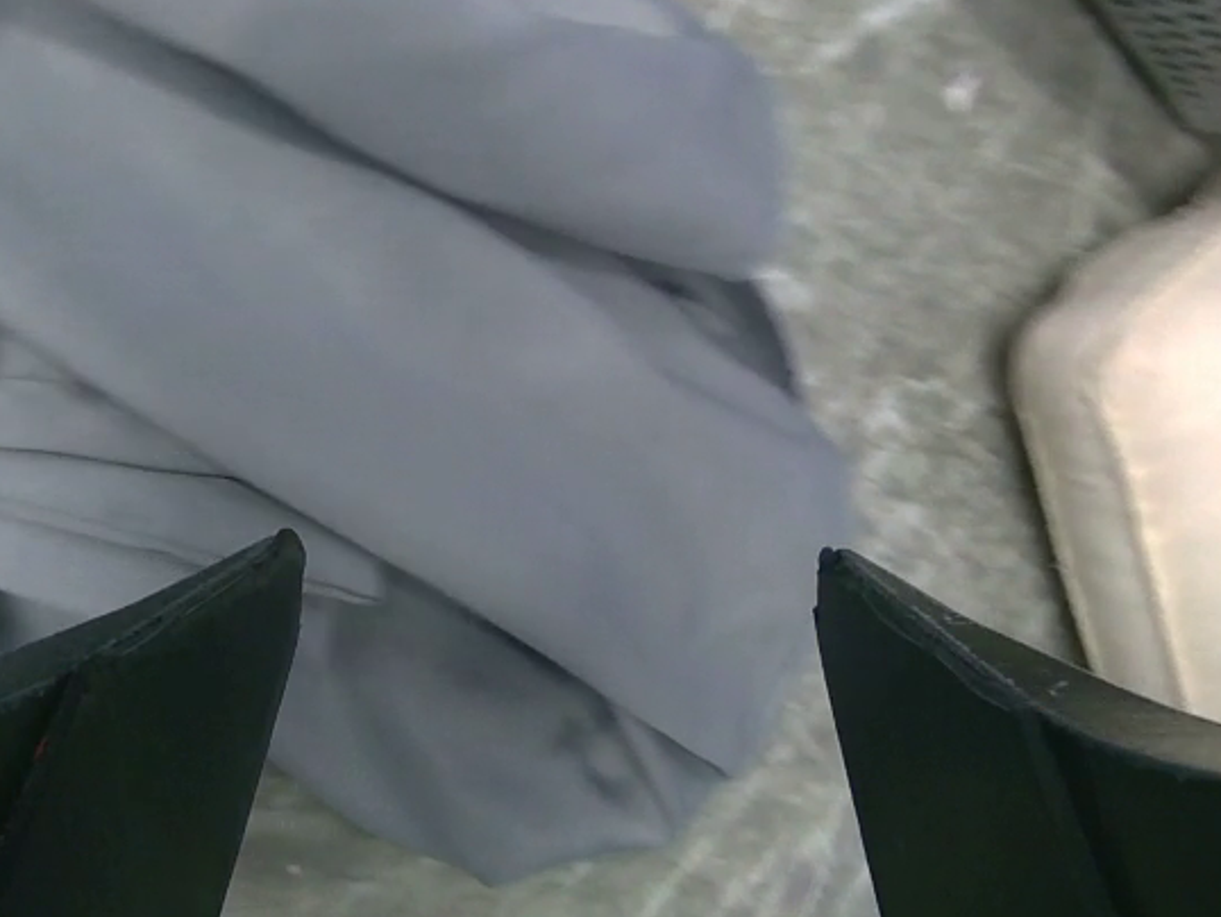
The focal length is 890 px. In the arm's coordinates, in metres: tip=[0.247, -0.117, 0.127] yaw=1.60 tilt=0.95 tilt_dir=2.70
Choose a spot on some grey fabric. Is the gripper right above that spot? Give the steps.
Grey fabric: at (271, 225)
Where the gripper would land: (432, 520)
Gap right in the image ≈ -0.034 m
Gap up in the image ≈ 0.061 m
Image right, in the arm's axes = (cos(yaw), sin(yaw)) = (cos(1.60), sin(1.60)) = (-0.029, 1.000)
Image up, in the arm's axes = (-sin(yaw), cos(yaw)) = (-1.000, -0.029)
Move = gap right × image right + gap up × image up = -0.034 × (-0.029, 1.000) + 0.061 × (-1.000, -0.029) = (-0.060, -0.036) m
New position = tip + move = (0.247, -0.117) + (-0.060, -0.036) = (0.187, -0.153) m
Distance to move = √((-0.060)² + (-0.036)²) = 0.070 m
Lined up (within 0.02 m)? 0.070 ≥ 0.02, so no
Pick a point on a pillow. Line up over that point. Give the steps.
Pillow: at (1169, 371)
Where the gripper would land: (432, 520)
Gap right in the image ≈ 0.261 m
Gap up in the image ≈ 0.038 m
Image right, in the arm's axes = (cos(yaw), sin(yaw)) = (cos(1.60), sin(1.60)) = (-0.029, 1.000)
Image up, in the arm's axes = (-sin(yaw), cos(yaw)) = (-1.000, -0.029)
Move = gap right × image right + gap up × image up = 0.261 × (-0.029, 1.000) + 0.038 × (-1.000, -0.029) = (-0.046, 0.260) m
New position = tip + move = (0.247, -0.117) + (-0.046, 0.260) = (0.201, 0.143) m
Distance to move = √((-0.046)² + 0.260²) = 0.264 m
Lined up already (within 0.02 m)? 0.264 ≥ 0.02, so no
